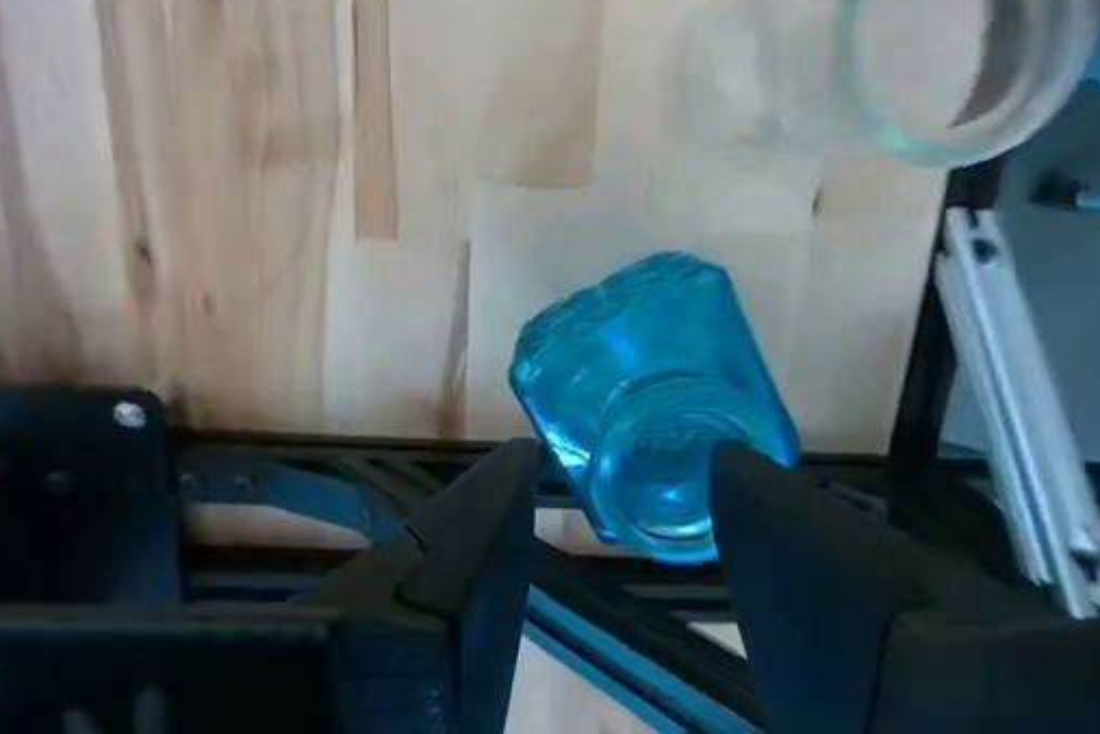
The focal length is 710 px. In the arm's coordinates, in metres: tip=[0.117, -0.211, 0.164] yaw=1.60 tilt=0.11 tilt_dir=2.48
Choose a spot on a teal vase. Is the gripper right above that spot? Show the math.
Teal vase: at (643, 413)
Spot straight below the gripper: (590, 353)
Gap right in the image ≈ 0.010 m
Gap up in the image ≈ -0.009 m
Image right, in the arm's axes = (cos(yaw), sin(yaw)) = (cos(1.60), sin(1.60)) = (-0.029, 1.000)
Image up, in the arm's axes = (-sin(yaw), cos(yaw)) = (-1.000, -0.029)
Move = gap right · image right + gap up · image up = 0.010 · (-0.029, 1.000) + (-0.009) · (-1.000, -0.029) = (0.009, 0.010) m
Target = tip + move = (0.117, -0.211) + (0.009, 0.010) = (0.126, -0.201) m
Distance to move = √(0.009² + 0.010²) = 0.013 m
Lined up (within 0.02 m)? 0.013 < 0.02, so yes
